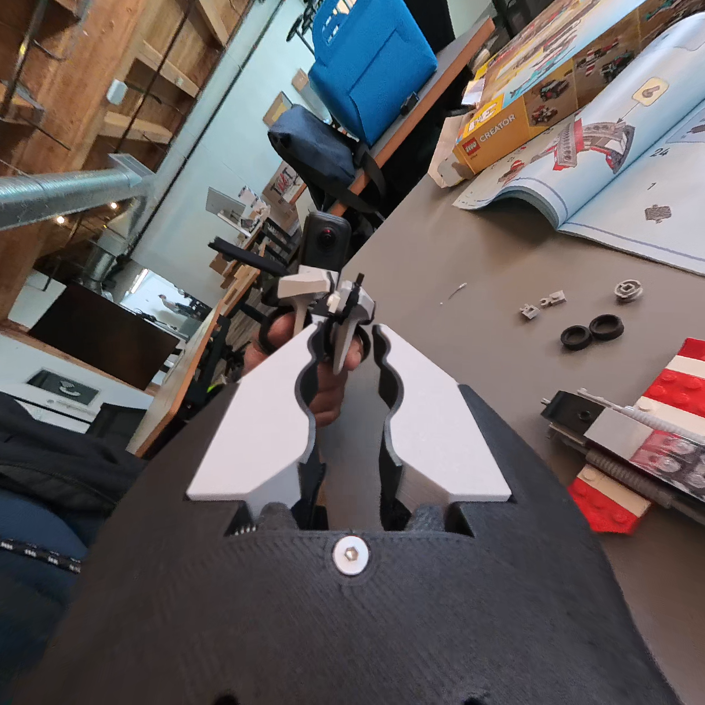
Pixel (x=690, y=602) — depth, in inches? 4.1 in
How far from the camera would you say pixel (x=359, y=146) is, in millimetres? 1026 mm
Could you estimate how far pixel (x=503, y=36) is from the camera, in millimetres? 2893 mm
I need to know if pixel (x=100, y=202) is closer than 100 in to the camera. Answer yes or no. no
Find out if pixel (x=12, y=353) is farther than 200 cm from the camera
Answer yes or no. yes
